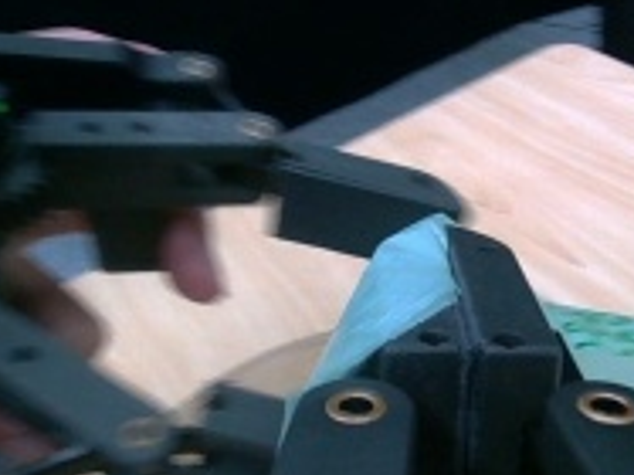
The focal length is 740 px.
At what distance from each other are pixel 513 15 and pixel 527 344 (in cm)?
169.0

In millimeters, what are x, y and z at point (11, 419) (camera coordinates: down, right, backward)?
(28, -46, -115)

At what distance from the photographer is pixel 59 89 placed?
0.163 metres

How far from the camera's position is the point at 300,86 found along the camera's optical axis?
1460 mm

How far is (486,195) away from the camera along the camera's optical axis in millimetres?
526

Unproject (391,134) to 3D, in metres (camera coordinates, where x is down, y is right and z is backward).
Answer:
(-0.087, 0.064, -0.620)

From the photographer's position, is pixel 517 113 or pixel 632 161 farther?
pixel 517 113

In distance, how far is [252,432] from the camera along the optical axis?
95 mm

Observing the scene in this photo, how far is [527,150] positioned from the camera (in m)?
0.558

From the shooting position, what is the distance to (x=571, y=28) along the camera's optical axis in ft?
5.652

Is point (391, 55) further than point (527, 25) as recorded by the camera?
No

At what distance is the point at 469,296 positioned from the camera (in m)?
0.090

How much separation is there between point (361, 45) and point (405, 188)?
4.550ft

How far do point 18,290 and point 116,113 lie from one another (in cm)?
4.8

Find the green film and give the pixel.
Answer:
(394,286)

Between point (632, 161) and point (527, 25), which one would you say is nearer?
point (632, 161)

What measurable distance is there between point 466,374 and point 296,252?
45.1 cm

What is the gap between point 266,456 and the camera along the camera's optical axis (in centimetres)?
9.6
